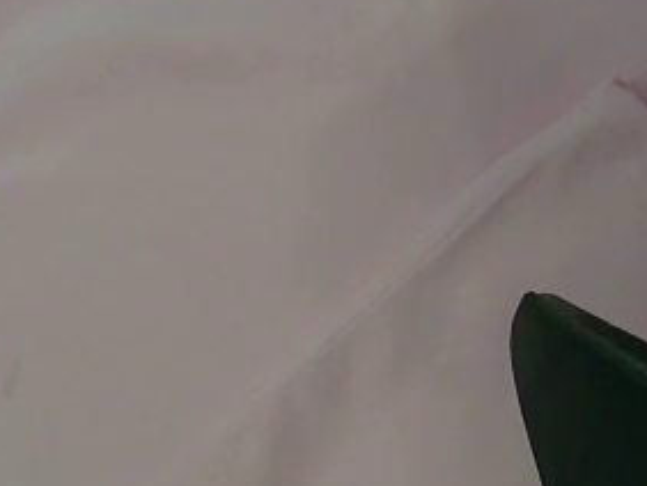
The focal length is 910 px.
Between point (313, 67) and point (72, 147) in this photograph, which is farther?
point (72, 147)

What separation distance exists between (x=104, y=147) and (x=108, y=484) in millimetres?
126

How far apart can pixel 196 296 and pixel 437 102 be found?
10.8 cm

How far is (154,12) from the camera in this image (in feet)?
1.118

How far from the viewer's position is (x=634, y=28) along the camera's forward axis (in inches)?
10.45

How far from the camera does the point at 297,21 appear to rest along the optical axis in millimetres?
313

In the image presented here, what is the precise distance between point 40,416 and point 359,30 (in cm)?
19.0

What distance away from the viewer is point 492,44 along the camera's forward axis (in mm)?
283

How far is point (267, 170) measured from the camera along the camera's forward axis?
12.35 inches

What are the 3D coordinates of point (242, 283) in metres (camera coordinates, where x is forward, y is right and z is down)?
(0.314, -0.029, 0.014)

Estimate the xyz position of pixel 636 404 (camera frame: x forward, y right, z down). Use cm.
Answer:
(10.4, 3.4, 1.8)

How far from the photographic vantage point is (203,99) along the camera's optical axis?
12.90 inches

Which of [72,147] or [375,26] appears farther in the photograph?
[72,147]

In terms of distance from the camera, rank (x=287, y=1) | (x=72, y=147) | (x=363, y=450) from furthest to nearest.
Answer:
(x=72, y=147) > (x=287, y=1) > (x=363, y=450)

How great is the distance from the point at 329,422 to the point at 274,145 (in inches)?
3.74

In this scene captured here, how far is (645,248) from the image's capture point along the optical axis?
26.0 centimetres

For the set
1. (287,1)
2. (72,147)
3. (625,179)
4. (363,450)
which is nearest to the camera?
(625,179)

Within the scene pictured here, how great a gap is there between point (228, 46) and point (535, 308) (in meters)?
0.211

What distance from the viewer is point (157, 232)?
0.331 meters

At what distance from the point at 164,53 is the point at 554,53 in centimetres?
14.4

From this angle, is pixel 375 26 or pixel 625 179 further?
pixel 375 26

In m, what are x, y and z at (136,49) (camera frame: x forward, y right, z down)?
(0.342, -0.073, -0.075)

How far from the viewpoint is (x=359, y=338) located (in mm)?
294
